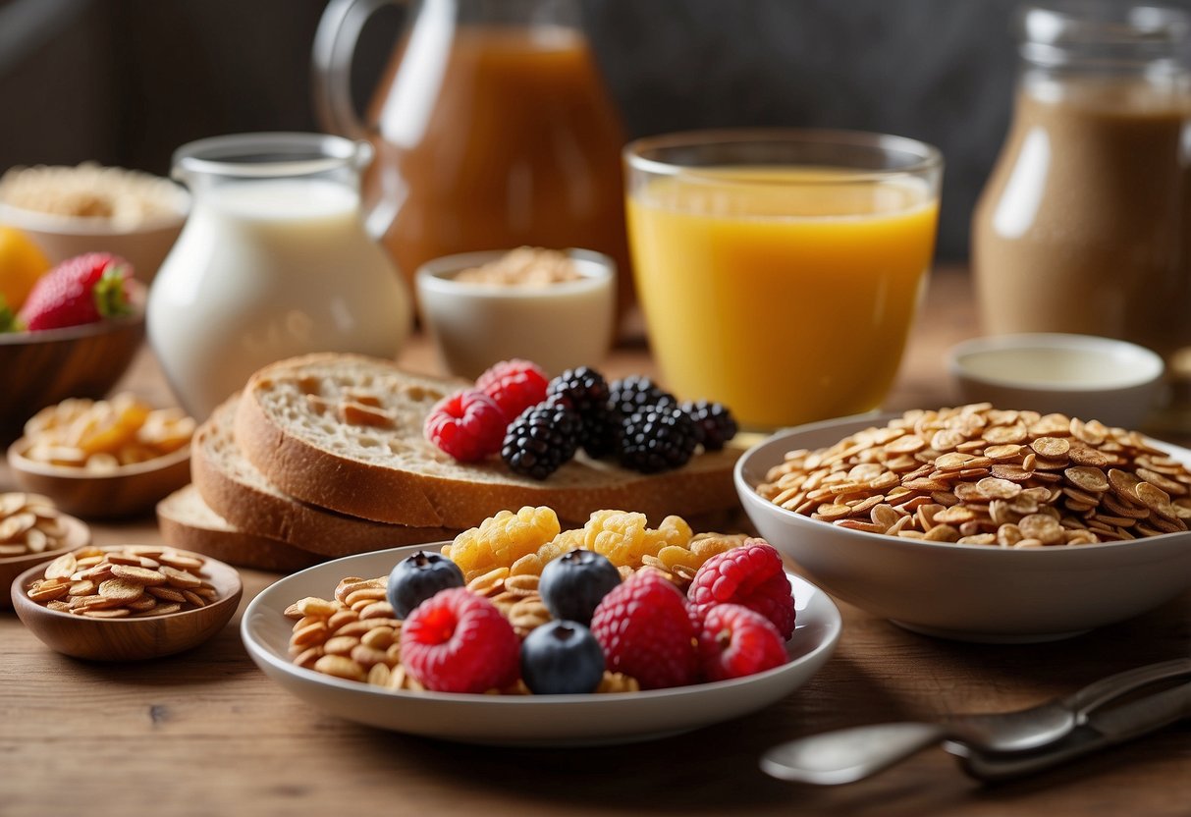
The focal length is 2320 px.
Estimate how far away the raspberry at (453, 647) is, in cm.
55.6
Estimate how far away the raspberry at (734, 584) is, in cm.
58.9
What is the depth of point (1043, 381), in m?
0.772
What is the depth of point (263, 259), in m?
0.763
